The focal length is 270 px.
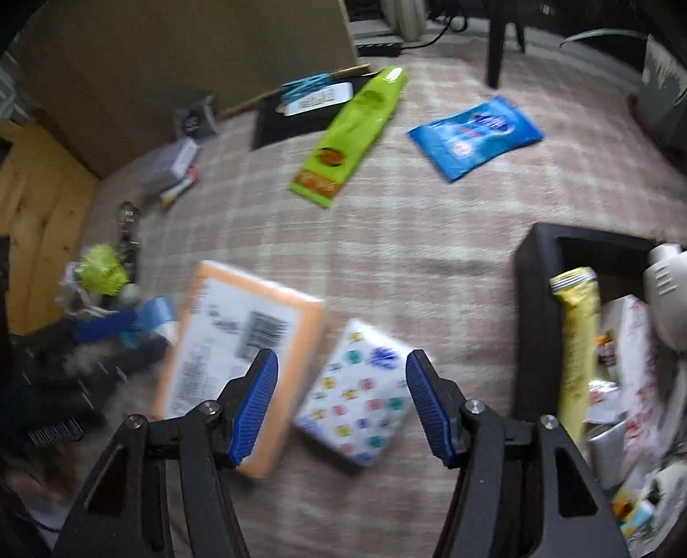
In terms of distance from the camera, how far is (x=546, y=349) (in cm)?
12.5

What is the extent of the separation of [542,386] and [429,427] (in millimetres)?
102

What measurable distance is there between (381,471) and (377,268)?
0.532 ft

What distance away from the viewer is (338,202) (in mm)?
243

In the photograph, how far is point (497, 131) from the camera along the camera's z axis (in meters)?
0.22

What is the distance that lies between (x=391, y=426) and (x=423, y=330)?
0.07m

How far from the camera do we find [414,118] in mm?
249

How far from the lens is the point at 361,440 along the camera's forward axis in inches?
6.18

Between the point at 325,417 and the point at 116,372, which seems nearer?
the point at 116,372

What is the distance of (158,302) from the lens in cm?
21.0

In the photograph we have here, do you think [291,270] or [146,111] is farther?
[146,111]

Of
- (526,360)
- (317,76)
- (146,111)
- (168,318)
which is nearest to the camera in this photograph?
(526,360)

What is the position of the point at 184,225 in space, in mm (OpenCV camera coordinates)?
(-198, -67, 296)

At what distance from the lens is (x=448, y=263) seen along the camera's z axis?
0.663 feet

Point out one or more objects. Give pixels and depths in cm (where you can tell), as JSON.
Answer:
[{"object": "blue packet", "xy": [473, 135], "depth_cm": 21.9}, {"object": "orange box", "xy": [237, 347]}, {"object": "green packet", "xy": [349, 133], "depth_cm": 24.4}, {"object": "yellow packet", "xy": [579, 342]}, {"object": "black bin", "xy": [539, 307], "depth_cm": 13.8}]

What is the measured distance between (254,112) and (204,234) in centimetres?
19.4

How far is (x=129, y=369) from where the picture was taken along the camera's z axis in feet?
0.38

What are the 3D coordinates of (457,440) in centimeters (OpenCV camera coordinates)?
(3.4, 4.7, 6.5)
